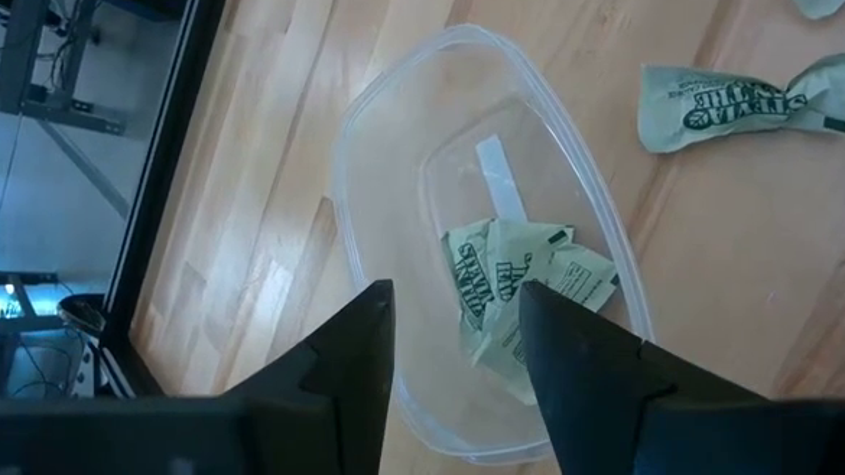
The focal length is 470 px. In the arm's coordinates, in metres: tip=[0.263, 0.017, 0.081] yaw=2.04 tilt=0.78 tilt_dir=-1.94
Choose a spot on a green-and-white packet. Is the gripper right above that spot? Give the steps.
Green-and-white packet: pixel (702, 106)
Going straight down, the gripper lands at: (566, 306)
Gap right in the image ≈ 0.053 m
Gap up in the image ≈ 0.062 m
Image right, in the arm's axes = (cos(yaw), sin(yaw)) = (cos(2.04), sin(2.04)) = (-0.452, 0.892)
Image up, in the arm's axes = (-sin(yaw), cos(yaw)) = (-0.892, -0.452)
Move = gap right × image right + gap up × image up = 0.053 × (-0.452, 0.892) + 0.062 × (-0.892, -0.452) = (-0.079, 0.019) m
New position = tip + move = (0.263, 0.017) + (-0.079, 0.019) = (0.184, 0.036) m
Distance to move = √((-0.079)² + 0.019²) = 0.081 m
Lined up (within 0.02 m)? 0.081 ≥ 0.02, so no
